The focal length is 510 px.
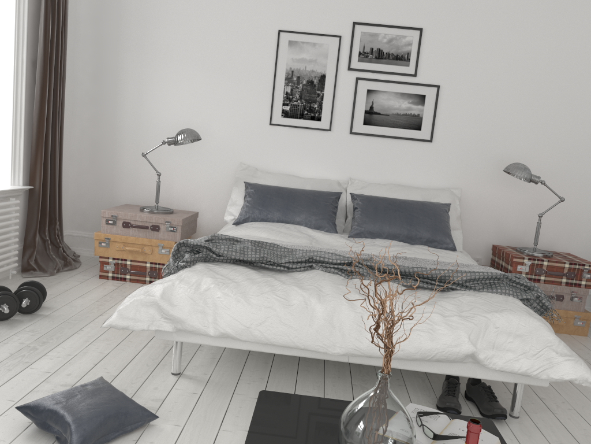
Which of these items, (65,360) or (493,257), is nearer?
(65,360)

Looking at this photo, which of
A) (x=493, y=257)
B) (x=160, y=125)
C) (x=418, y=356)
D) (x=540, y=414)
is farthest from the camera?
(x=160, y=125)

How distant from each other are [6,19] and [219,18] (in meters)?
1.64

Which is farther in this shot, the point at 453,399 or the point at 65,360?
the point at 65,360

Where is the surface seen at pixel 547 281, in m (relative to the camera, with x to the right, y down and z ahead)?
(1.90, 0.45, 3.86)

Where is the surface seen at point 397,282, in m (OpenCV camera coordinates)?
(0.54, 0.32, 2.70)

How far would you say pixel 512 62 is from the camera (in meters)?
4.35

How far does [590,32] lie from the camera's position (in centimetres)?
428

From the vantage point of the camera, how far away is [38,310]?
10.7 ft

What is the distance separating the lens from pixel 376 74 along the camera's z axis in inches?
174

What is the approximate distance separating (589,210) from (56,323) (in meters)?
4.29

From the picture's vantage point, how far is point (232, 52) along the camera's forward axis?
4.48 metres

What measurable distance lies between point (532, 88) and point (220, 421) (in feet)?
12.4

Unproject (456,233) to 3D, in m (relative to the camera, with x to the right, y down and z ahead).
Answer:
(1.32, 0.09, 4.18)

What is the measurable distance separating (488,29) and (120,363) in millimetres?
3847

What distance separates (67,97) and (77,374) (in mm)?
2922

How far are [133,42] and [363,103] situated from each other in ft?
6.88

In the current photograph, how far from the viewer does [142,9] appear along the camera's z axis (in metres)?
4.47

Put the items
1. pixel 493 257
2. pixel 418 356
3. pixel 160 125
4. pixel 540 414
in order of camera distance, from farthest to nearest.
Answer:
pixel 160 125, pixel 493 257, pixel 540 414, pixel 418 356

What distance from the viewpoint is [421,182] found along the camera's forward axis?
14.8ft

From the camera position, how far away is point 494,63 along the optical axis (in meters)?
4.35

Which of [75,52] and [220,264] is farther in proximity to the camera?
[75,52]

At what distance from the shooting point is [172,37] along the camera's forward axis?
14.7 ft
